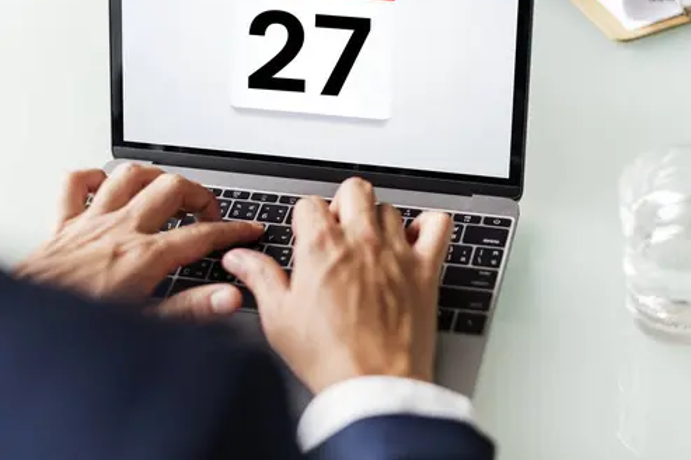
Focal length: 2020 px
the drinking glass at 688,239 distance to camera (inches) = 51.1
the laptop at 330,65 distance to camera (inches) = 52.0
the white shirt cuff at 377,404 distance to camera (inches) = 43.0
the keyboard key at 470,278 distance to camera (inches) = 49.5
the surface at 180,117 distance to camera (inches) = 53.0
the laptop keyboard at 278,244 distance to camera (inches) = 50.5
